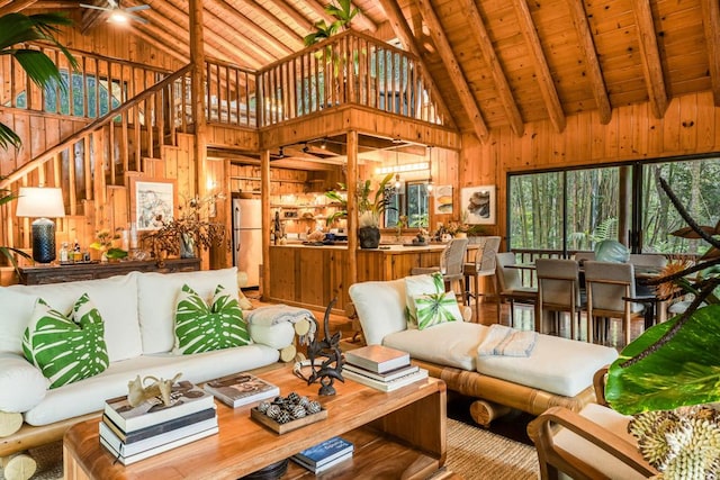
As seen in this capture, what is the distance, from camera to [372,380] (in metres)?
2.12

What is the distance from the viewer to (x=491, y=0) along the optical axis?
599cm

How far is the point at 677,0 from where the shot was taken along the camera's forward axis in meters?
4.96

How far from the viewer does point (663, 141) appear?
582 cm

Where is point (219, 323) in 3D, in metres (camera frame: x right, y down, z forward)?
(-0.91, 0.54, 2.92)

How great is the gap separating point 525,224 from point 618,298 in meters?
3.45

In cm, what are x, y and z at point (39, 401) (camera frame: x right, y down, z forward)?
(-149, 75, 209)

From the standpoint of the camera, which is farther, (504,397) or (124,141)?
(124,141)

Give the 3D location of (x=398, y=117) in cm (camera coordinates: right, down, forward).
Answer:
(56, -178, 655)

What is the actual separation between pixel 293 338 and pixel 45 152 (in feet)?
13.1

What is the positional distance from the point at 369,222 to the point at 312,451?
4018 mm

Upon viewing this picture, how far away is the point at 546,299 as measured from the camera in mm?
4340

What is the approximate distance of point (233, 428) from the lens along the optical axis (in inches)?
67.1

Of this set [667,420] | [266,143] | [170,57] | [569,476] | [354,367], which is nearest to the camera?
[667,420]

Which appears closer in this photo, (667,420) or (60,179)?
(667,420)

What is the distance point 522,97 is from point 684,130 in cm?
214

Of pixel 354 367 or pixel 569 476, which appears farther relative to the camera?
pixel 354 367

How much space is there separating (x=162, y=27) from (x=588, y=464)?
1040 cm

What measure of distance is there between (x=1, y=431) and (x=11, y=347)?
0.52 metres

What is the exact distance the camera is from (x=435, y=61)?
7.22 m

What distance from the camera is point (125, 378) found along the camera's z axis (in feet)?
7.76

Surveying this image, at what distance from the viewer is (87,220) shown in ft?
17.6

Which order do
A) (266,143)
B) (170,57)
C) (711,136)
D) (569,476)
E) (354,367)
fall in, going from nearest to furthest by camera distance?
1. (569,476)
2. (354,367)
3. (711,136)
4. (266,143)
5. (170,57)
